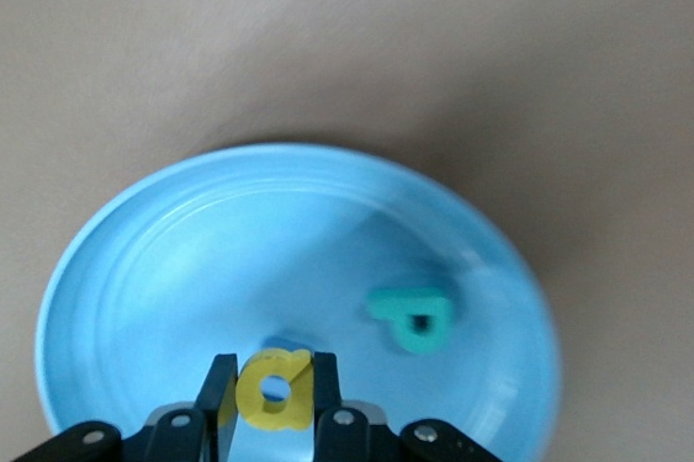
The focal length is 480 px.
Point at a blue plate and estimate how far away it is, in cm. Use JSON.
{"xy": [243, 250], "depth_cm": 18.7}
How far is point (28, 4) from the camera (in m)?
0.172
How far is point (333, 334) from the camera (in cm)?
19.5
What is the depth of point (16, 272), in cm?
20.3
